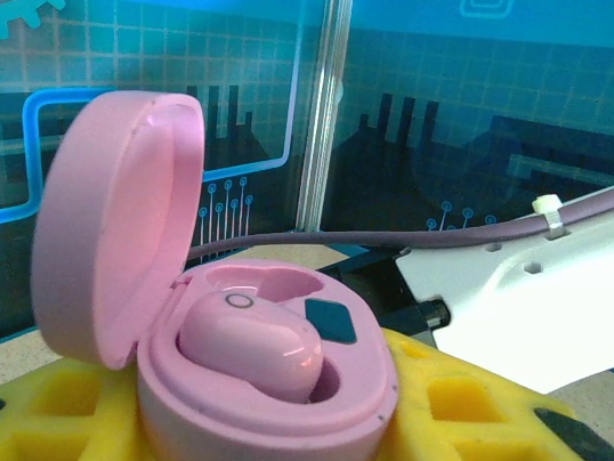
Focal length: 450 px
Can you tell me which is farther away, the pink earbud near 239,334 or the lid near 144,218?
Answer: lid
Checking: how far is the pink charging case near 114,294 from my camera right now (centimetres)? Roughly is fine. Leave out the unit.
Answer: 7
